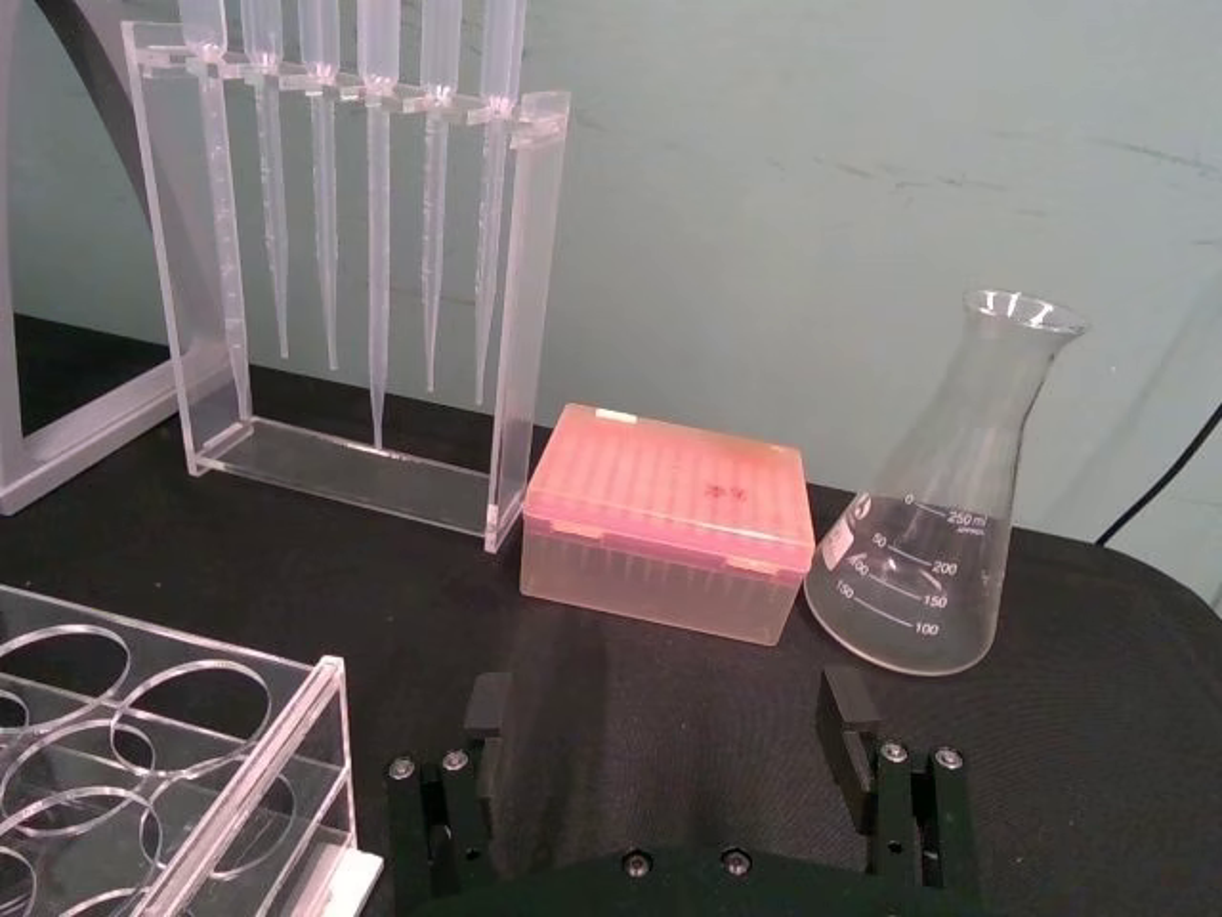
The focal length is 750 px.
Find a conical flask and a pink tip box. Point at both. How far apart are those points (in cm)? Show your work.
Conical flask: at (942, 522), depth ~ 29.1 cm
Pink tip box: at (671, 518), depth ~ 29.7 cm
Offset in the image plane ~ 10.5 cm
Depth offset = 29.7 - 29.1 = 0.6 cm
Straight-line distance = sqrt(offset in the image plane**2 + depth offset**2) = sqrt(10.5**2 + 0.6**2) = 10.5 cm
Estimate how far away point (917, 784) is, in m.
0.138
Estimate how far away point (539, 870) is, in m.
0.226
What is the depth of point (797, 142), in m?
0.615
